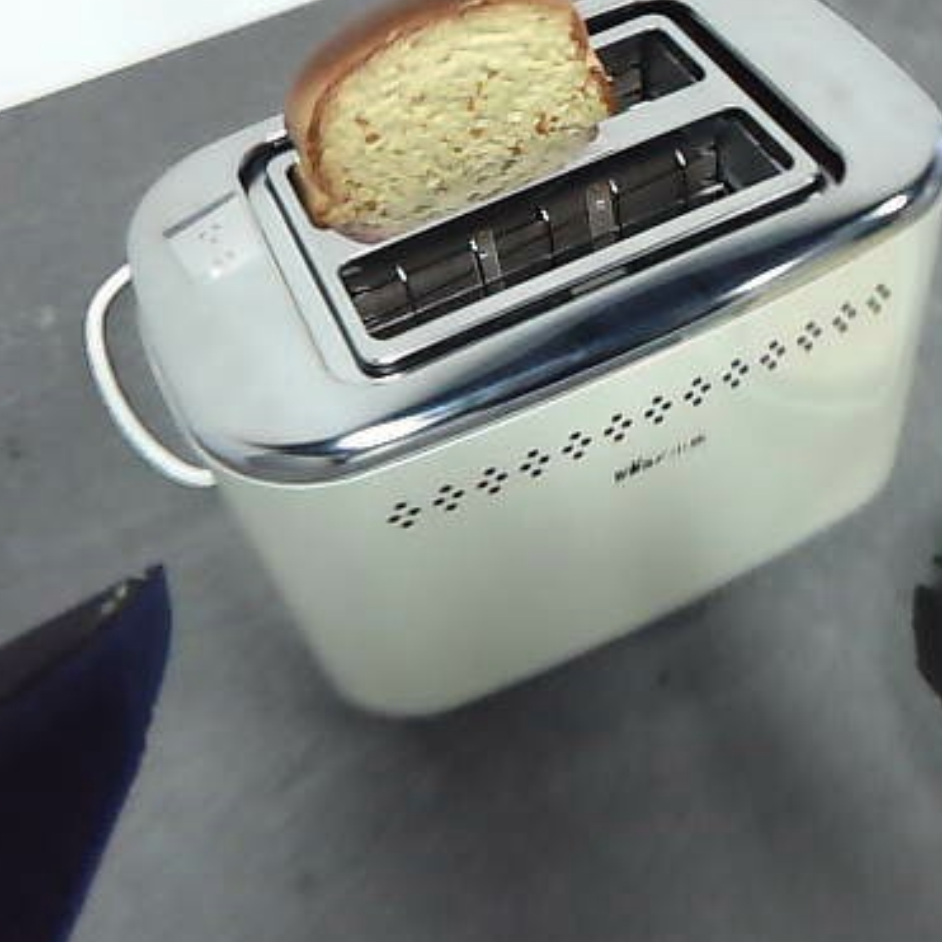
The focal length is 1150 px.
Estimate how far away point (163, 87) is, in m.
0.73
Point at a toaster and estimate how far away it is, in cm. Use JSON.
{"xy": [504, 430], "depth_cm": 32.0}
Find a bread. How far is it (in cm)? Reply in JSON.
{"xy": [463, 87], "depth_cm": 36.3}
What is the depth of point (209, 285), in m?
0.35
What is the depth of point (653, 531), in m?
0.39
